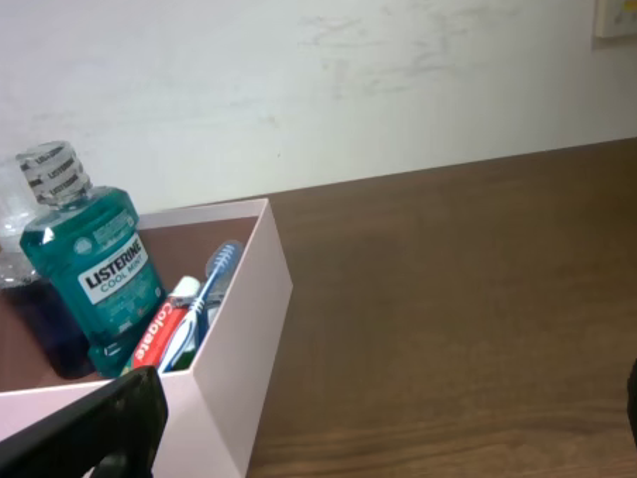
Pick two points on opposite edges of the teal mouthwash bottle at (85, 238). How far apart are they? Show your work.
Actual size ≈ 14.9 cm
Edges: (30, 149), (143, 331)
Apparent size = √((143 − 30)² + (331 − 149)²) = 214 px
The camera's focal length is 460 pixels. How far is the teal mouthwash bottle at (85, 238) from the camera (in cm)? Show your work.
Depth = focal length × actual size ÷ apparent size = 460 × 14.9 ÷ 214 = 32.0 cm
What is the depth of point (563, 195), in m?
0.52
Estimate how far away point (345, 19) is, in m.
0.54
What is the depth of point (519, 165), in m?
0.61
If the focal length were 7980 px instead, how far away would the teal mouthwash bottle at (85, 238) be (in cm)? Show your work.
Depth = focal length × actual size ÷ apparent size = 7980 × 14.9 ÷ 214 = 555.6 cm
